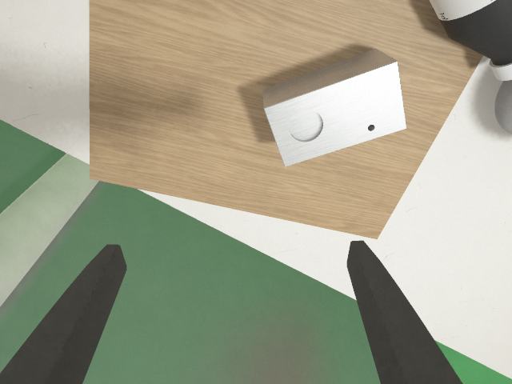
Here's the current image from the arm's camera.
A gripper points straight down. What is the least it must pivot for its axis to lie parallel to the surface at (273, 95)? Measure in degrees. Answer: 0
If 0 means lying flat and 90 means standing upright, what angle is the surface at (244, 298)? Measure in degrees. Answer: 90
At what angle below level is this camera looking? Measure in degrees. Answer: 58
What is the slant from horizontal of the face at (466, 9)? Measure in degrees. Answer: 47
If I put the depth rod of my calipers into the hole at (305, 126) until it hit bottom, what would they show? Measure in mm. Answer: 4
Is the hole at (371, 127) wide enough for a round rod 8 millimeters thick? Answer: no
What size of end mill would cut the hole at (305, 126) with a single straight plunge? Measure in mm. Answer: 27
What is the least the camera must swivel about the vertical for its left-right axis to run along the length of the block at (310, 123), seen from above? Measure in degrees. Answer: 20
